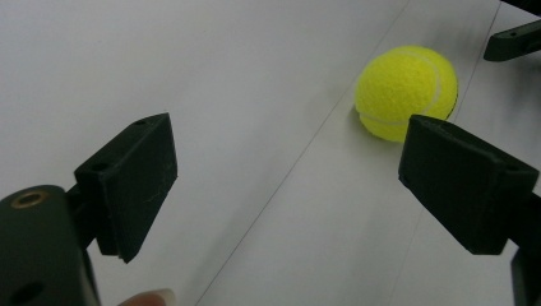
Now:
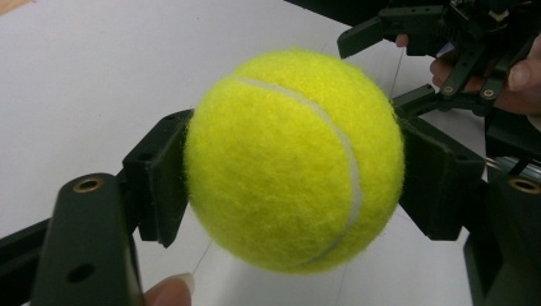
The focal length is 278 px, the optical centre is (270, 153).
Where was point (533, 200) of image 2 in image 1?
on the gripper
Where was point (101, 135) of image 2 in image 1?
[204, 48]
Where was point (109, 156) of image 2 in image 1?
[212, 65]
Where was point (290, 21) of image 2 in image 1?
out of view
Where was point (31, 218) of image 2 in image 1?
[151, 106]
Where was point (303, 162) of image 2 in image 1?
moved
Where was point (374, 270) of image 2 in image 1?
hidden
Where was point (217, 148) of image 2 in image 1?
moved
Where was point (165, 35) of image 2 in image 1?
out of view
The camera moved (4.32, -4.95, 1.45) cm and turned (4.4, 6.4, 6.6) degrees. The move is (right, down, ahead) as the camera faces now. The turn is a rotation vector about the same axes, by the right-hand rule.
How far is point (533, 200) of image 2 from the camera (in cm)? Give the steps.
In image 1: it moves with the camera, so can't triangulate
Estimated depth: about 6.6 cm
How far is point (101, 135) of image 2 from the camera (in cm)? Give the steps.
In image 1: (204, 48)
Lens distortion: small
Corrected for the turn = (204, 48) rotated by (-4.4, -6.4, -6.6) degrees = (162, 79)
Shift in x = 162 - 101 = 61 px
Pixels from centre = 162 - 270 = -108 px
Depth = (focal length * move right - pixels from centre * move ahead) / shift = (278 * 4.32 - (-108) * 1.45) / 61 = (1200.96 - (-156.6)) / 61 = 1357.56 / 61 = 22.3 cm
